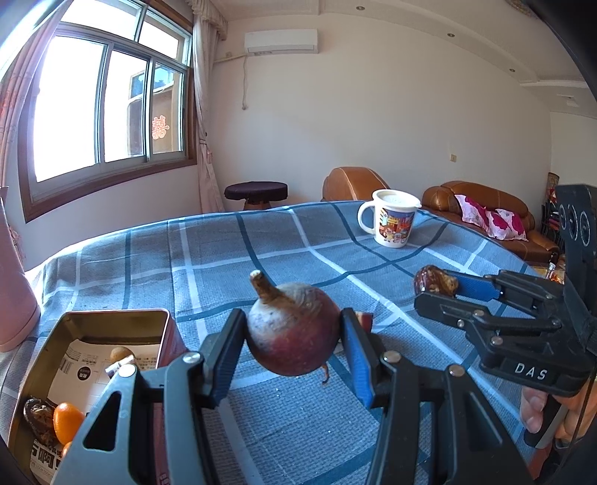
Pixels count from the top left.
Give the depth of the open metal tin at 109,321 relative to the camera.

about 16.9 cm

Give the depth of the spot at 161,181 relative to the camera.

about 153.7 cm

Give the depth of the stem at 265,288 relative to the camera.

about 10.1 cm

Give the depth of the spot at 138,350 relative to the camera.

about 17.9 cm

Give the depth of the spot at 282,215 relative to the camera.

about 42.7 cm

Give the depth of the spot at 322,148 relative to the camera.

about 221.9 cm

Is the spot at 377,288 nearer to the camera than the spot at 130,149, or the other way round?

the spot at 377,288

